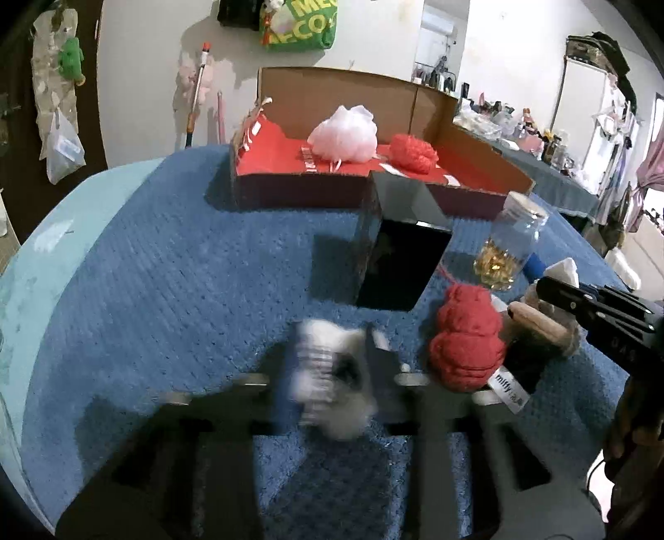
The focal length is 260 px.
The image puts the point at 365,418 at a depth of 95 millimetres.
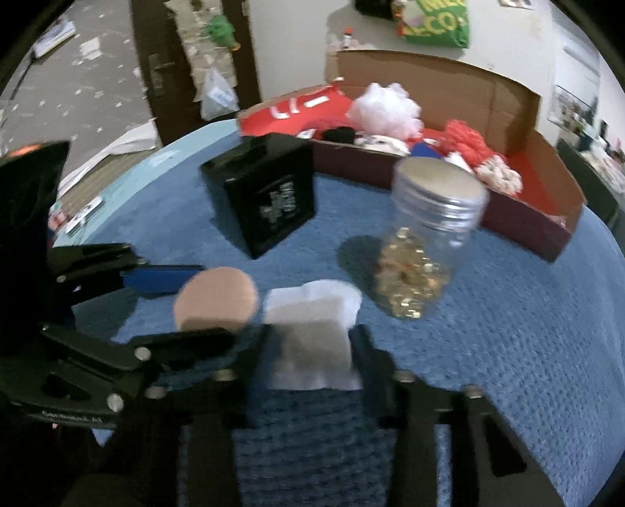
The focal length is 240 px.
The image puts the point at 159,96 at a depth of 782 millimetres.
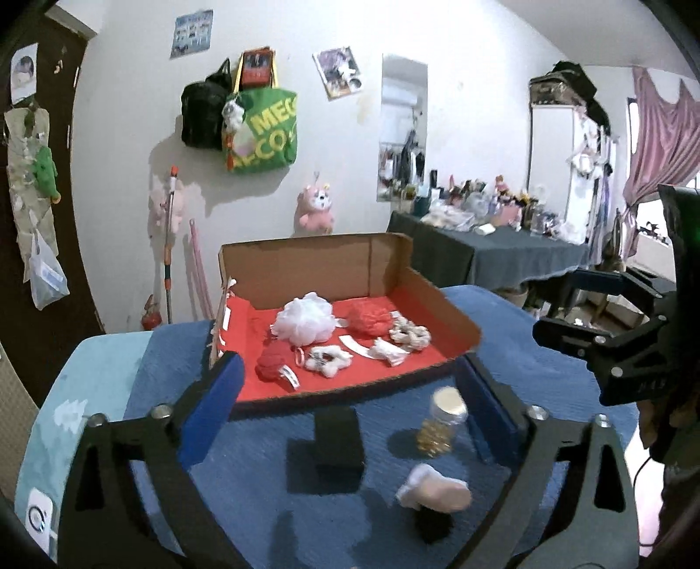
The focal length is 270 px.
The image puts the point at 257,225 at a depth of 1283 millimetres.
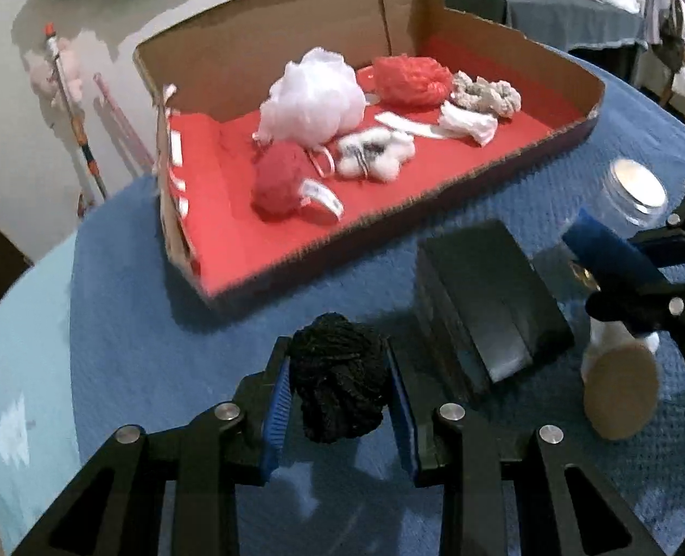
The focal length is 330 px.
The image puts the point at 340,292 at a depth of 203 millimetres.
